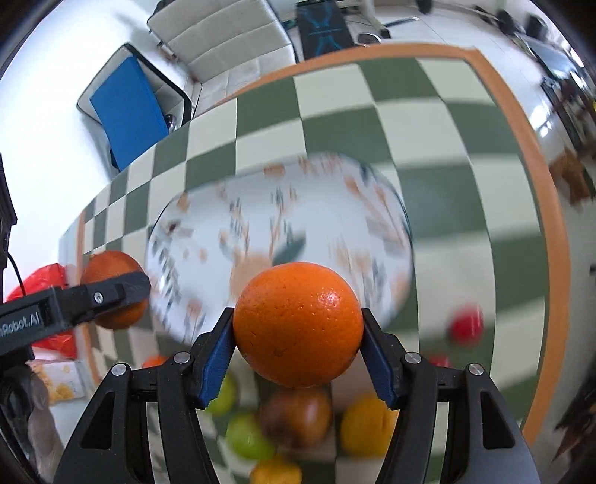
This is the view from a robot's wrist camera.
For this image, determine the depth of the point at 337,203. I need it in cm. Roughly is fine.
20 cm.
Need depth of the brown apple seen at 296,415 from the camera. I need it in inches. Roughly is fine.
6 in.
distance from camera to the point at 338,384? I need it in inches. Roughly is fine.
8 in.
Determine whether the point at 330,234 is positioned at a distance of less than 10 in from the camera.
Yes.
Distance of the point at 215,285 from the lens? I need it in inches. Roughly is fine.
9 in.
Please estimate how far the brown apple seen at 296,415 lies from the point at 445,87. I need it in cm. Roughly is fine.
38 cm.
